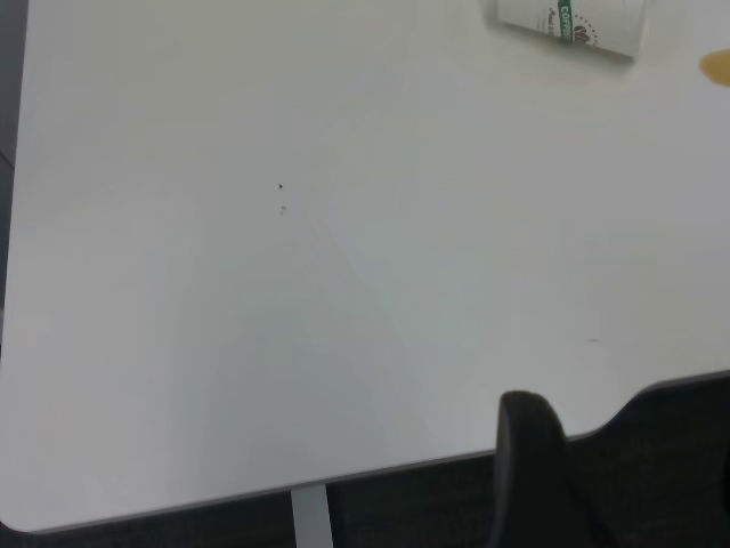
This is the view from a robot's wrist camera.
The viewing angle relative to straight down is 26 deg.
